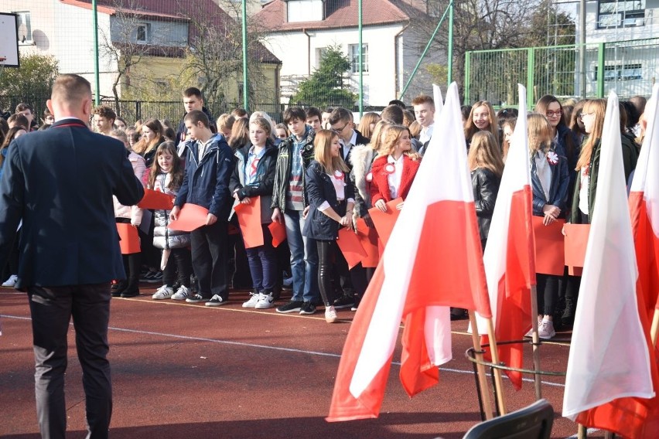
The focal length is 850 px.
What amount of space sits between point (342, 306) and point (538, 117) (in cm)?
302

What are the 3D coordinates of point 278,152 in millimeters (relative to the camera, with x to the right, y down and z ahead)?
(-546, -721, 9164)

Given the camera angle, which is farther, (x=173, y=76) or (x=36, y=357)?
(x=173, y=76)

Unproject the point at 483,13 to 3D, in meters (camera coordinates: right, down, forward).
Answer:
(6.74, -9.00, 37.12)

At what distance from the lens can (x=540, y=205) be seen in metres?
7.93

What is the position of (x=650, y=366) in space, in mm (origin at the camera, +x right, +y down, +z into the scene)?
(1370, 630, 3633)

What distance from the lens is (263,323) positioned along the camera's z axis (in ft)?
28.2

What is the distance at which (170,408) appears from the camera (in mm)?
5762

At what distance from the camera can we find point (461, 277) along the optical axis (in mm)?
3715

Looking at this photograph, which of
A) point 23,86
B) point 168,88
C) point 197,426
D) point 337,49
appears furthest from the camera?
point 337,49

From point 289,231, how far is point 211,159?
117cm

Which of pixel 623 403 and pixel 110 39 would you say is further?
pixel 110 39

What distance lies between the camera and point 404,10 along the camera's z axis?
36.6 meters

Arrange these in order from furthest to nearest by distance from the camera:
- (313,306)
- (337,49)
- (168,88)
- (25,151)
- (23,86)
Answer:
1. (337,49)
2. (168,88)
3. (23,86)
4. (313,306)
5. (25,151)

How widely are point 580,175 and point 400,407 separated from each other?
3.13m

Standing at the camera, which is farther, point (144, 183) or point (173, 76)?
point (173, 76)

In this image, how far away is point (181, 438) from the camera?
518 centimetres

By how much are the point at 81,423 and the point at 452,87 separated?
3.33m

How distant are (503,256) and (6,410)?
3.56m

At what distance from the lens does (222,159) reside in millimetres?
9320

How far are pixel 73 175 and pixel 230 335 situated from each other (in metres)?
3.75

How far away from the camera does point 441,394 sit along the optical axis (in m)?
6.02

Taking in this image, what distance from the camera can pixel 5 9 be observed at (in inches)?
1013
